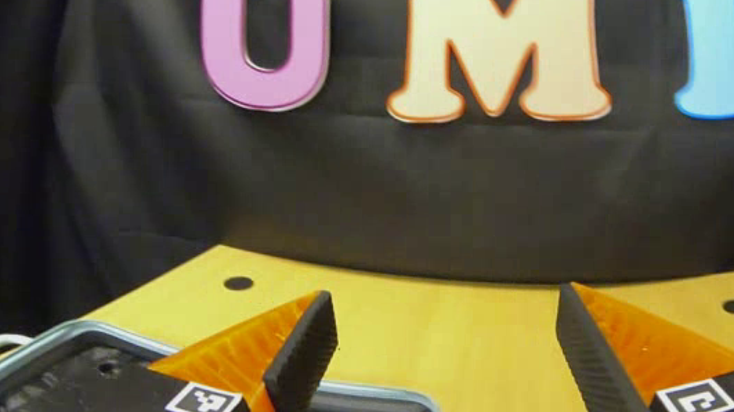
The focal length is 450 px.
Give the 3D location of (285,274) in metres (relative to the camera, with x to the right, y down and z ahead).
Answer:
(-0.149, 0.145, 0.789)

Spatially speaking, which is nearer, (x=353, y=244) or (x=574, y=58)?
(x=574, y=58)

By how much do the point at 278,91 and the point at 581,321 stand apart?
67.5 centimetres

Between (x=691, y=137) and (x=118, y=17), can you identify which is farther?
(x=118, y=17)

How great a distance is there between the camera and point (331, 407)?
0.403 meters

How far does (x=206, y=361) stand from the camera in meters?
0.116

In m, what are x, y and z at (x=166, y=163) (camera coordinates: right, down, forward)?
(-0.420, -0.075, 0.857)

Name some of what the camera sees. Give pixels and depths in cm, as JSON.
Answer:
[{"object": "bench", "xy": [465, 343], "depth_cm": 58.3}]

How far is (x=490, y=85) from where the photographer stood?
0.623 metres

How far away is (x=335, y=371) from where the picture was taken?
53.7cm

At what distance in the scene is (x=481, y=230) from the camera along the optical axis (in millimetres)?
720

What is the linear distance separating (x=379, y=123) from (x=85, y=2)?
790mm

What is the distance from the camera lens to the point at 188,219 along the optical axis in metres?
0.893

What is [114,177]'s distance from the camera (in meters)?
0.911

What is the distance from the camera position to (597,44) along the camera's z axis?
1.845 ft

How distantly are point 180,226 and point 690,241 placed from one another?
1.005 m

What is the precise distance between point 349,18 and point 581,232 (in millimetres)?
557
